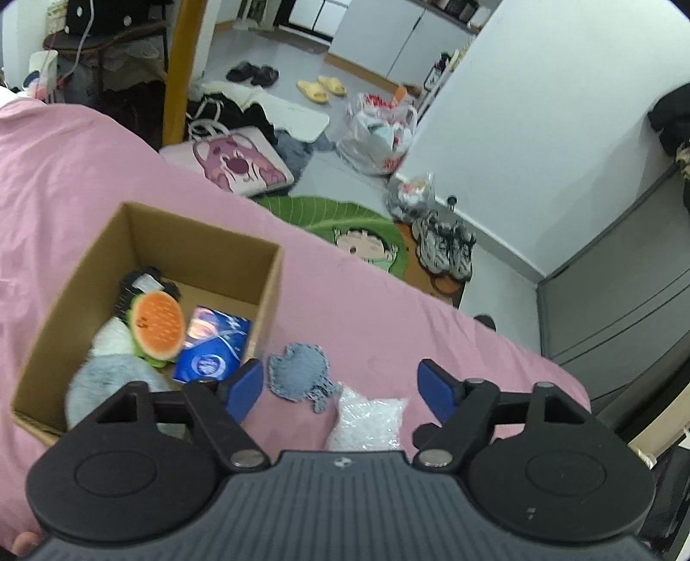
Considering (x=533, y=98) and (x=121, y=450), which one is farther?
(x=533, y=98)

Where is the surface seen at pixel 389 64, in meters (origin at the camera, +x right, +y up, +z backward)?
(0.336, 1.559, -1.826)

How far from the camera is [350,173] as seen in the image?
1.244 meters

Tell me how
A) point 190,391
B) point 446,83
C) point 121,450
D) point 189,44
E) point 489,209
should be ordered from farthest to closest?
point 489,209, point 446,83, point 189,44, point 190,391, point 121,450

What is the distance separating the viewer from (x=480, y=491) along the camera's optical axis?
4.8 centimetres

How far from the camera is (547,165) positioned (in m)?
1.003

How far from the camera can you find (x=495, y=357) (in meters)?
0.391

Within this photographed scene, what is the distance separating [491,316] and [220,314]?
112.8 centimetres

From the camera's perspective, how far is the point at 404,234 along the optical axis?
3.806ft

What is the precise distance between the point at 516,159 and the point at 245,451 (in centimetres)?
132.9

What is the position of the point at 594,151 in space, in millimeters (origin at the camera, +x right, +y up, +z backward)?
(969, 522, -860)

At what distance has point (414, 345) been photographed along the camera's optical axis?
1.174ft

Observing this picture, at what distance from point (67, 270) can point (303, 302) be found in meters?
0.266

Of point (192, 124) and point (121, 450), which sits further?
point (192, 124)

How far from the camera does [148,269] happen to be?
0.272m

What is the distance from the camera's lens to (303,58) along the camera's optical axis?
6.030 ft

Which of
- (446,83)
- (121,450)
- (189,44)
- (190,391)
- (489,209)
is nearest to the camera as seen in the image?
(121,450)

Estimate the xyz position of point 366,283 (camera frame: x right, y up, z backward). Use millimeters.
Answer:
(29, 5, -379)

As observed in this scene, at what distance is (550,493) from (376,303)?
327mm

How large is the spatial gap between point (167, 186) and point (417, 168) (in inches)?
43.27

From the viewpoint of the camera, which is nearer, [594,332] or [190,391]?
[190,391]

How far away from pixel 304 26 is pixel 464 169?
7.216 feet

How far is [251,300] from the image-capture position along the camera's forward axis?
0.990ft
